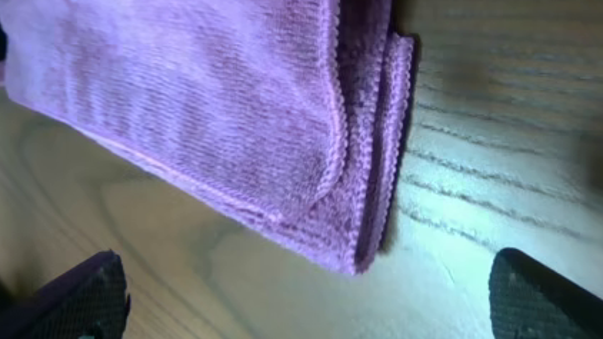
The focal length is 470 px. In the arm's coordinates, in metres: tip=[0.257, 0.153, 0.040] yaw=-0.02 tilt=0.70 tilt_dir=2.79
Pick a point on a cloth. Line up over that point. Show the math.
Cloth: pixel (206, 46)
Spot straight below the gripper: (417, 205)
Offset right in the picture ≈ -0.069 m
Offset up in the picture ≈ 0.044 m
Picture right, in the arm's axes = (cos(yaw), sin(yaw)) = (cos(-0.02), sin(-0.02)) = (1.000, -0.020)
Picture up, in the arm's axes = (-sin(yaw), cos(yaw)) = (0.020, 1.000)
Move = offset right × picture right + offset up × picture up = -0.069 × (1.000, -0.020) + 0.044 × (0.020, 1.000) = (-0.068, 0.045) m
Goal = tip + move = (0.257, 0.153) + (-0.068, 0.045) = (0.189, 0.198) m
Length of the move = √((-0.068)² + 0.045²) = 0.082 m
Lined up to begin with (within 0.02 m)? 0.082 ≥ 0.02, so no
